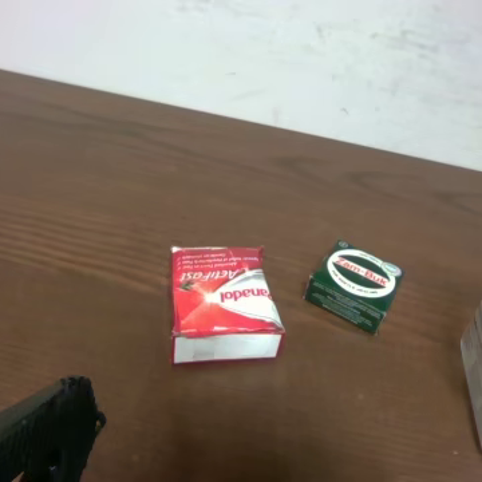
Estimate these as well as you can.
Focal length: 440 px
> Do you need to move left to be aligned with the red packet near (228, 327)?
yes
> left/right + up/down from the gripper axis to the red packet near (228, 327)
You'd move 3.9cm left and 9.3cm down.
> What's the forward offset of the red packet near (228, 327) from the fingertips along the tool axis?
The red packet near (228, 327): 14.6cm.
